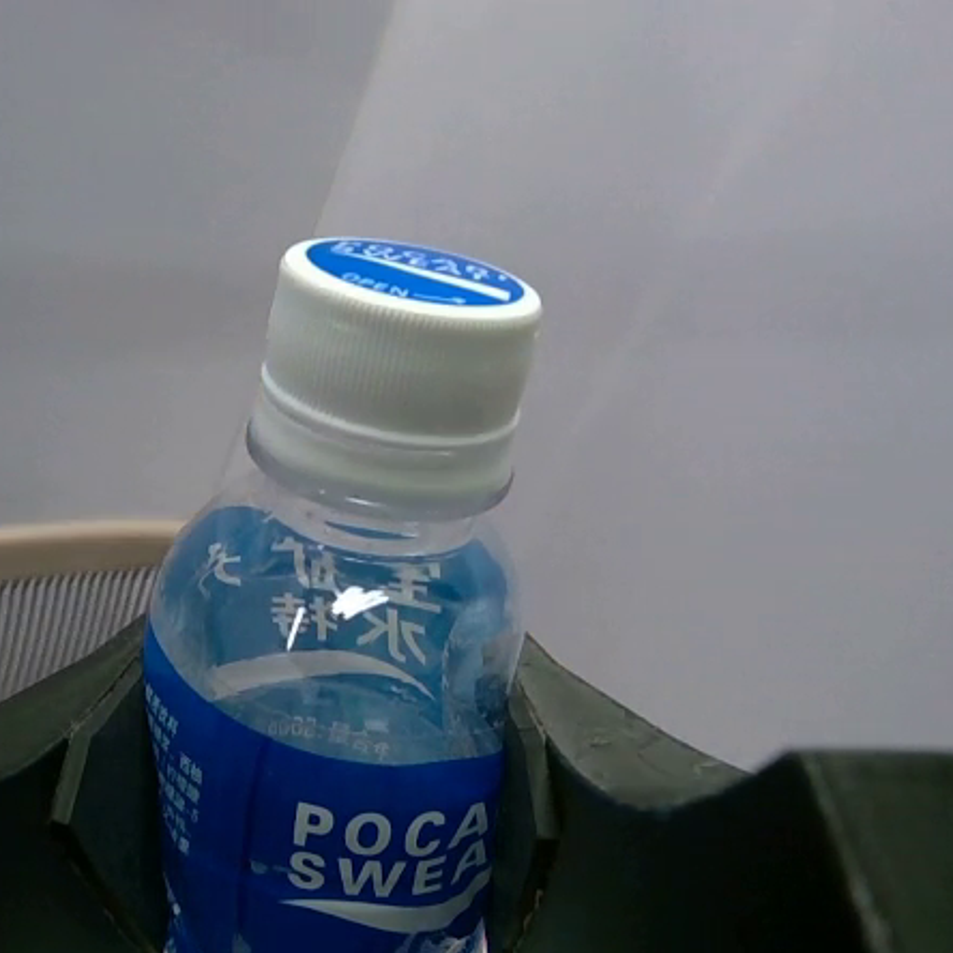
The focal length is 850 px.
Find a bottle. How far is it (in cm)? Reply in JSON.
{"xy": [333, 627], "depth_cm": 9.0}
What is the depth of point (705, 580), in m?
0.511
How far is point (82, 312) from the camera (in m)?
0.505
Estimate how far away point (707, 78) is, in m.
0.461
